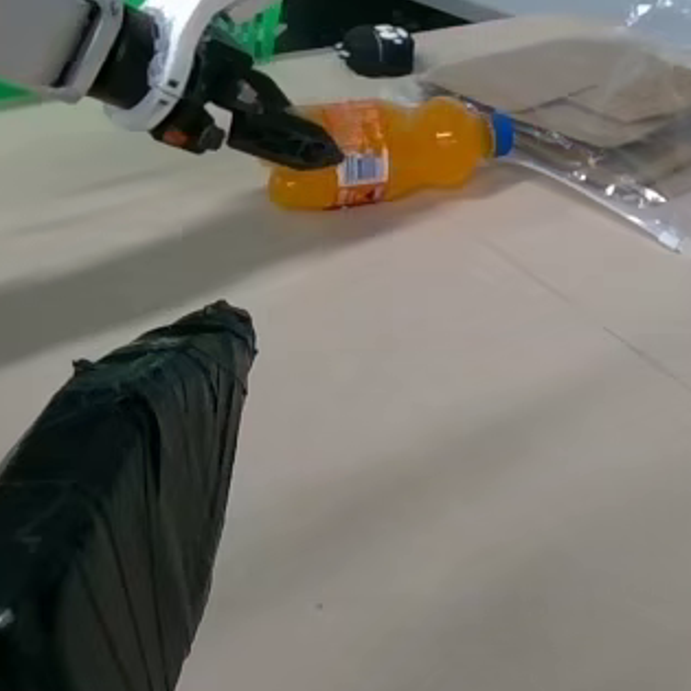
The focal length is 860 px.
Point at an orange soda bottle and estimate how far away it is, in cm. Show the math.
Location: (431, 145)
Endpoints: (385, 101), (394, 197)
Apparent span = √((394 - 385)² + (197 - 101)²) = 96 px
Actual span ≈ 5.6 cm
Distance = focal length · actual span / apparent span = 860 · 5.6 / 96 = 50.2 cm
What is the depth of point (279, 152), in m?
0.447
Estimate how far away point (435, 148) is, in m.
0.506
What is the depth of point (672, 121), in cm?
55.8
